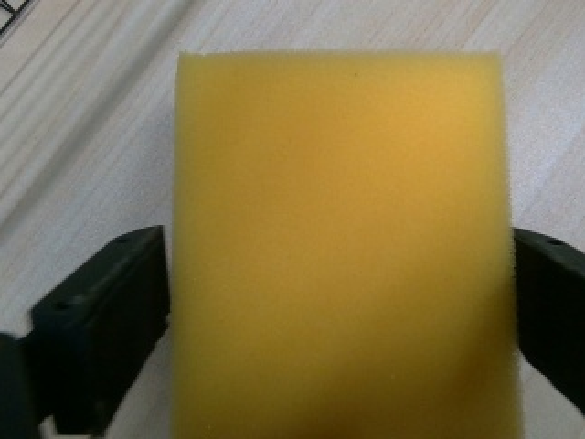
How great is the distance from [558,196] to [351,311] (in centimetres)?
7.9

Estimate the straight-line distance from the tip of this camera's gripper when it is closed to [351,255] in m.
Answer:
0.038

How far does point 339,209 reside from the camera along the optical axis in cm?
7.6

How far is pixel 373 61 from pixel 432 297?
47 millimetres

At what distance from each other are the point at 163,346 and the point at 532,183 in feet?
0.371

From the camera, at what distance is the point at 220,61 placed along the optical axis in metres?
0.078

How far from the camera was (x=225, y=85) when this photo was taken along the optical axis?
77 millimetres

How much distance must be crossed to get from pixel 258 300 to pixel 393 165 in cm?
3.7

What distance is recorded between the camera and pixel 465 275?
7.6 cm

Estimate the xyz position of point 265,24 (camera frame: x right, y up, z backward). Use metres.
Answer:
(-0.008, 0.056, -0.114)

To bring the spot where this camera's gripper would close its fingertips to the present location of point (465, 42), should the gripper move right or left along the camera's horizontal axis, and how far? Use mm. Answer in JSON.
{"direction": "right", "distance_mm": 40}

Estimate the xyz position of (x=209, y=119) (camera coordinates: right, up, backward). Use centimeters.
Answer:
(-1.6, 1.9, -7.7)

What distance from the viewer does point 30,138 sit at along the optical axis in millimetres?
112

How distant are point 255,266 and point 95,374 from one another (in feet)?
0.103

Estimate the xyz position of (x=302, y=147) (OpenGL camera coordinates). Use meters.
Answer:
(0.002, 0.014, -0.076)

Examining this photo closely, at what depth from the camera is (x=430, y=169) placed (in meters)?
0.076

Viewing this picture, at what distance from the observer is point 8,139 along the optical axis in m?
0.111

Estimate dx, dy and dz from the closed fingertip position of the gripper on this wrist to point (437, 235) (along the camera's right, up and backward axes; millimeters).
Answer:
(17, 5, 37)

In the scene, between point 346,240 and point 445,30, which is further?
point 445,30

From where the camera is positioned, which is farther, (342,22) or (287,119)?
(342,22)

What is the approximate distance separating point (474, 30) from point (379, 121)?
6.4 centimetres

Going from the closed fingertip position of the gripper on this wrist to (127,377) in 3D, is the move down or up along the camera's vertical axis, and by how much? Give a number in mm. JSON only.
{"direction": "down", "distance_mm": 21}

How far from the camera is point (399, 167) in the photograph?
0.076m

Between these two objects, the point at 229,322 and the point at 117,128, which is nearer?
the point at 229,322

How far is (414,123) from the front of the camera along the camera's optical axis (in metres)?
0.077
